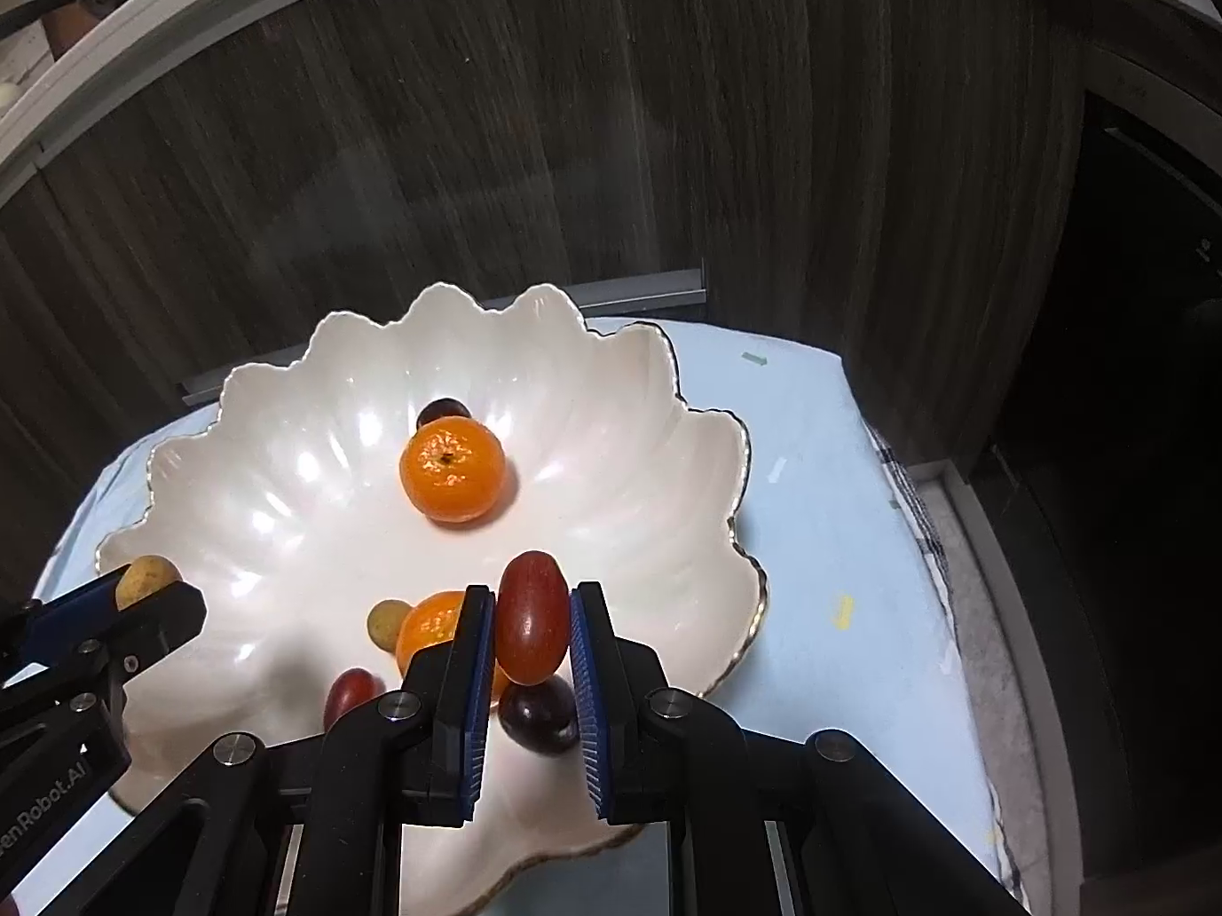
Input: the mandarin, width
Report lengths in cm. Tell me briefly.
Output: In reality, the mandarin is 4.7 cm wide.
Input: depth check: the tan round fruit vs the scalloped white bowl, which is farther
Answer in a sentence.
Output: Seen from the camera, of the tan round fruit and the scalloped white bowl the further one is the scalloped white bowl.
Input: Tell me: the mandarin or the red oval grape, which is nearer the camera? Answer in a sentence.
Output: Of the mandarin and the red oval grape, the lower depth value goes to the red oval grape.
